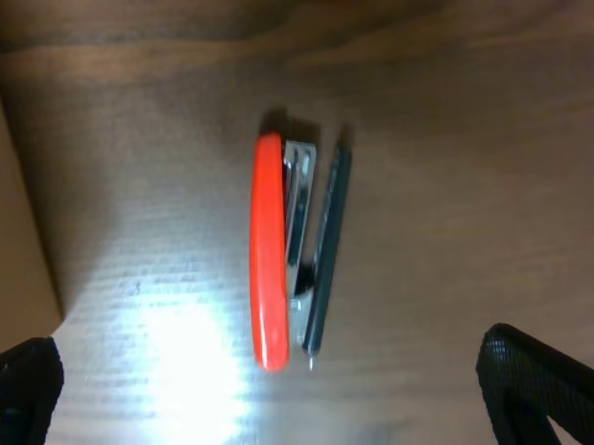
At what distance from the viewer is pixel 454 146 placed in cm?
18.6

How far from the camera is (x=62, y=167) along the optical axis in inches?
6.84

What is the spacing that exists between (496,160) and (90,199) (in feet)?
0.61

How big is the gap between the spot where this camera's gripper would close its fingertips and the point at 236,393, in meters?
0.12

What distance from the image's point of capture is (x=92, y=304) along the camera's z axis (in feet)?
0.62

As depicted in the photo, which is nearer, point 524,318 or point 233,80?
point 233,80

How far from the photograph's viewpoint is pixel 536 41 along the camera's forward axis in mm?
179

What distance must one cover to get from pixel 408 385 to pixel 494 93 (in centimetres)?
14.5

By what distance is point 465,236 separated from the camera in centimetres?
19.6

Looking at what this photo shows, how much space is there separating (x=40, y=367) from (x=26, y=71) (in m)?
0.15

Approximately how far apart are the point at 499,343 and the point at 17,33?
207 millimetres

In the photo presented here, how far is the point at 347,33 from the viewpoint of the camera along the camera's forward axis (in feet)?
0.56

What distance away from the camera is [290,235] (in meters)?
0.18

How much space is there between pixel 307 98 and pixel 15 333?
0.16m

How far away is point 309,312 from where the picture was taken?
18.9 centimetres

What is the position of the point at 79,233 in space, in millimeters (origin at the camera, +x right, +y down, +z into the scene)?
(-103, 5, 181)

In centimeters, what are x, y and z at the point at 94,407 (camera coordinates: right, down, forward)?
(-10.6, 9.7, 20.0)

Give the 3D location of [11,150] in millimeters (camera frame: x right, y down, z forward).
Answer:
(-128, -33, 167)

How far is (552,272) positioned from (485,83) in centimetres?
9.5

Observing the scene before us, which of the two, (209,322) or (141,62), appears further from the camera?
(209,322)

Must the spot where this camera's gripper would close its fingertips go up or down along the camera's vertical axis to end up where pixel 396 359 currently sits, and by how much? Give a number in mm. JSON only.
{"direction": "down", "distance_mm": 34}

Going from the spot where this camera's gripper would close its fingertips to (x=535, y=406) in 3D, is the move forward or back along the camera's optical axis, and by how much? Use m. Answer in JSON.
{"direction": "back", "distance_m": 0.025}

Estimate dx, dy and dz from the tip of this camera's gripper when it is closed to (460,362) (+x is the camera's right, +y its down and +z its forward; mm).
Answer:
(46, -3, -2)

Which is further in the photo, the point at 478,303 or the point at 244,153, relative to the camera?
the point at 478,303

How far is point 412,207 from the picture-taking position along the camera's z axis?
0.19 m
